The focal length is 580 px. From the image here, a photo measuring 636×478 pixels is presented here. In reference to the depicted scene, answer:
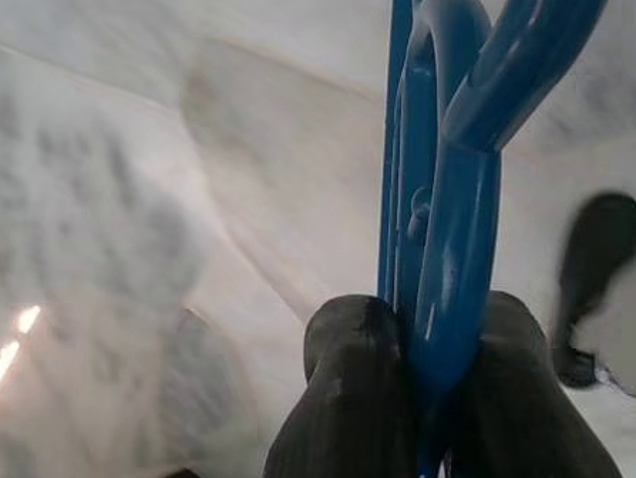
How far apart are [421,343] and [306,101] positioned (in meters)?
0.594

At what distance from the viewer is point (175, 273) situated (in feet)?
2.259

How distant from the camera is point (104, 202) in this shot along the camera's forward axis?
2.302 ft

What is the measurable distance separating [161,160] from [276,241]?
0.162 metres

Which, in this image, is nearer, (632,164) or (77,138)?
(632,164)

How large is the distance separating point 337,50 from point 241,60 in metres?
0.109

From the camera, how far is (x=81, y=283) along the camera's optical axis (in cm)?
72.5

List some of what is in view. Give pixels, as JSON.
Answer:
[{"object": "blue plastic hanger", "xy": [441, 181]}]

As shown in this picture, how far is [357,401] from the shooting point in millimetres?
64

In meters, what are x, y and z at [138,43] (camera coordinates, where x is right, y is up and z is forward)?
(-0.198, 0.217, 0.672)

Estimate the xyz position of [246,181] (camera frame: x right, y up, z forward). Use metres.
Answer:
(-0.077, 0.062, 0.651)

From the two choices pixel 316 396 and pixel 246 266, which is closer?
pixel 316 396

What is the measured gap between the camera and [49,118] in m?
0.711

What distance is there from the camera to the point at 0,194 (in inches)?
29.32

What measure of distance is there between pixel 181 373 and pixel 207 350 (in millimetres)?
47

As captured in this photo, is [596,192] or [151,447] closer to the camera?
[596,192]

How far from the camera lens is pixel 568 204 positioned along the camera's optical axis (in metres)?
0.575

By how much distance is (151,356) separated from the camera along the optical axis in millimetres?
712
